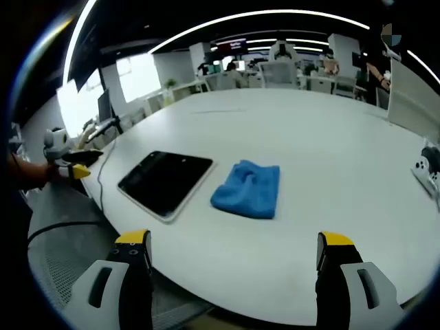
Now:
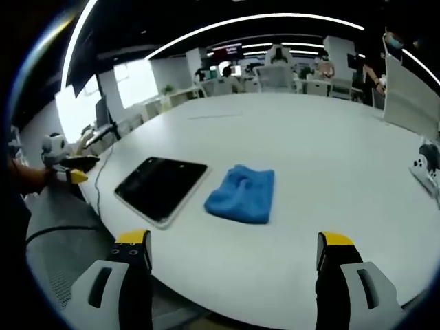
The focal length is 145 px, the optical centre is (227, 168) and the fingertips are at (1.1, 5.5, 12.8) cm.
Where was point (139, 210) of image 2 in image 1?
[143, 204]
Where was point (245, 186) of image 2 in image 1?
[251, 182]
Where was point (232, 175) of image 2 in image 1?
[237, 170]
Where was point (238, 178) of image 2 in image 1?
[244, 173]
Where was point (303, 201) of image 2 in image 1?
[307, 197]
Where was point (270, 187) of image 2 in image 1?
[276, 183]
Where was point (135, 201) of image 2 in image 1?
[138, 195]
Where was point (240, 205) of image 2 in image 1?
[246, 200]
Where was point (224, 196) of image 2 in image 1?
[230, 191]
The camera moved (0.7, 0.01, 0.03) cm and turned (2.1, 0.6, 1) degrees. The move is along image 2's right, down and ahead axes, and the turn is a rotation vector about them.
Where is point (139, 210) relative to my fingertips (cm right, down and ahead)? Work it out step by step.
Match in image 1: (143, 204)
Lens distortion: too large to triangulate
Depth by eye ≈ 23.1 cm
Right of the camera ≈ -16.7 cm
Down from the camera ≈ 8.0 cm
Offset = (right, down, depth) − fingertips = (-16.7, 8.0, 23.1) − (1.1, 5.5, 12.8) = (-17.8, 2.5, 10.3) cm
Between the fingers? no
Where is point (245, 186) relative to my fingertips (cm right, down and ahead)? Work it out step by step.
Match in image 1: (251, 182)
Lens distortion: small
Without the rotation = (251, 182) rotated by (-2.1, -0.6, -1) degrees = (250, 187)
Shift in x = 250 − 245 = 5 px, too small to triangulate
Depth by eye ≈ 22.7 cm
Right of the camera ≈ 3.0 cm
Down from the camera ≈ 2.9 cm
Offset = (right, down, depth) − fingertips = (3.0, 2.9, 22.7) − (1.1, 5.5, 12.8) = (1.9, -2.6, 9.9) cm
Between the fingers? no
